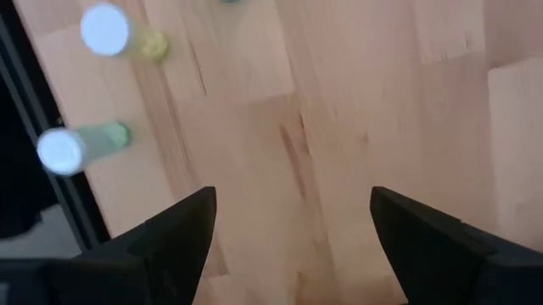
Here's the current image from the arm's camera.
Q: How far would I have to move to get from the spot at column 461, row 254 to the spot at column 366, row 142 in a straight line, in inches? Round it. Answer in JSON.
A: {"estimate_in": 6}
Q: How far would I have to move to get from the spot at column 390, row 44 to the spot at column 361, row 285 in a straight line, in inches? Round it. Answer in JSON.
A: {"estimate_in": 8}
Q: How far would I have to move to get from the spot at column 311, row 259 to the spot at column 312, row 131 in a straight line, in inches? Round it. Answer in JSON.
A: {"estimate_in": 4}
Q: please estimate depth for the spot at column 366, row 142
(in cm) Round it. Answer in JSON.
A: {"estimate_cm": 22}
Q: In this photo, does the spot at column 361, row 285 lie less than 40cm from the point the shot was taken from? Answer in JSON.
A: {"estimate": true}
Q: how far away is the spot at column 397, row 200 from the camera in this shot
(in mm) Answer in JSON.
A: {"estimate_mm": 91}
